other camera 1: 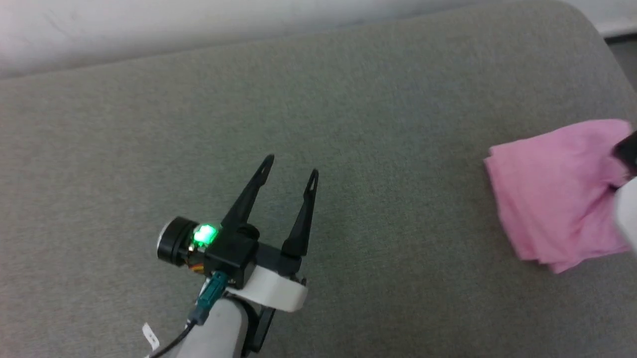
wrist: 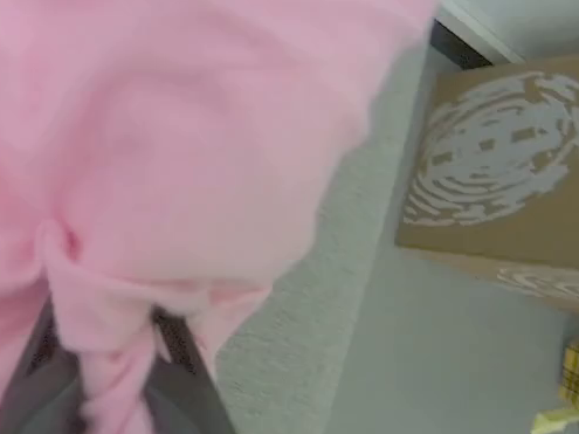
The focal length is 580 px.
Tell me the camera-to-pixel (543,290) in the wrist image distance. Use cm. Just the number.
88.7
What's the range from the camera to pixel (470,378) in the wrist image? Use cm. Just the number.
91.4
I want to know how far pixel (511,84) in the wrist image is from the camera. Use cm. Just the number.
78.3
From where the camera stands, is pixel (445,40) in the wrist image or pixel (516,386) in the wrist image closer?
pixel (445,40) in the wrist image
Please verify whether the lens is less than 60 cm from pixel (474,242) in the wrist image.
no
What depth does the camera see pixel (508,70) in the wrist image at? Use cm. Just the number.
79.3
